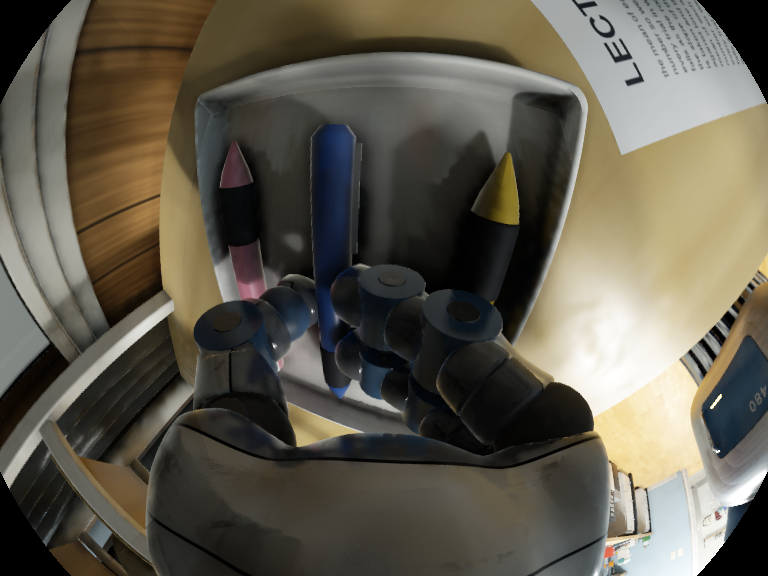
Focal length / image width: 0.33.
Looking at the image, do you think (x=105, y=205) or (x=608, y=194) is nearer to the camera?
(x=608, y=194)

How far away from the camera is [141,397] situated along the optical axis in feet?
0.914

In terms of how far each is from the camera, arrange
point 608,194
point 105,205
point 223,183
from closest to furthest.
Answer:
1. point 608,194
2. point 223,183
3. point 105,205

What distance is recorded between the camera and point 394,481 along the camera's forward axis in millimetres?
26

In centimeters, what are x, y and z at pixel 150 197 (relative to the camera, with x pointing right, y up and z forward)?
(-27.4, 10.6, 19.9)

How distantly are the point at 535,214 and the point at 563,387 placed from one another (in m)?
0.056

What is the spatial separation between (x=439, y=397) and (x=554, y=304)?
6.1 cm

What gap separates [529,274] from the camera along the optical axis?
0.076 metres

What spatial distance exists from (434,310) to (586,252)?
6.7cm

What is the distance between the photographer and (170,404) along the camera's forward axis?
30.6cm

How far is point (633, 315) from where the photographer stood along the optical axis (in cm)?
7.7

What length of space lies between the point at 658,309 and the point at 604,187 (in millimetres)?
69

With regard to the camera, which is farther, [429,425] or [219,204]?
[219,204]

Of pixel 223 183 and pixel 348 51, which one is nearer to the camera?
pixel 348 51

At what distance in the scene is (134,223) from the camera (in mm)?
195

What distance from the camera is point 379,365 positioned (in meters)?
0.089

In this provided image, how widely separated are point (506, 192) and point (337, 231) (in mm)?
55

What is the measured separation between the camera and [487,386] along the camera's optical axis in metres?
0.050

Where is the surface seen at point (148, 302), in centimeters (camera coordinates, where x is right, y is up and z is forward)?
(-23.4, -1.4, 17.9)

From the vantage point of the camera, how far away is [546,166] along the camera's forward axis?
65 millimetres

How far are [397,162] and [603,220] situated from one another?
0.259ft

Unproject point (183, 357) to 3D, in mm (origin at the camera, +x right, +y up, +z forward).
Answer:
(-285, -99, 277)

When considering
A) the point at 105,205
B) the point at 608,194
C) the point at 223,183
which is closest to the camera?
the point at 608,194
